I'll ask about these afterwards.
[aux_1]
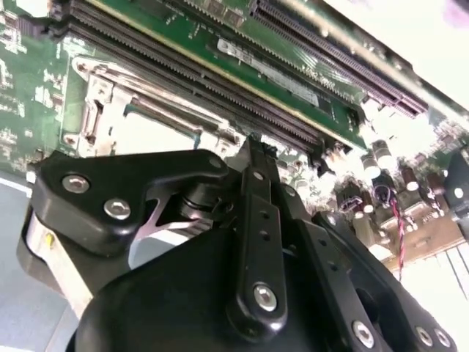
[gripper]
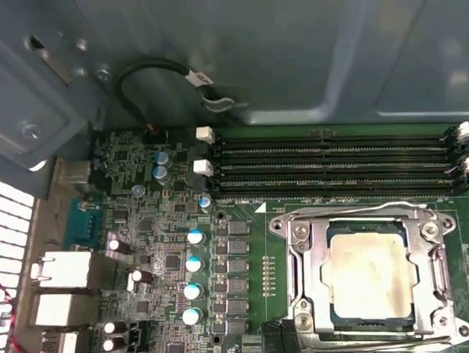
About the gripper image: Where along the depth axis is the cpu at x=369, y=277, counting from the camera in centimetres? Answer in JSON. {"estimate_cm": 17.0}
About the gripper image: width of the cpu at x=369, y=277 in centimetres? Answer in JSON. {"estimate_cm": 4.8}
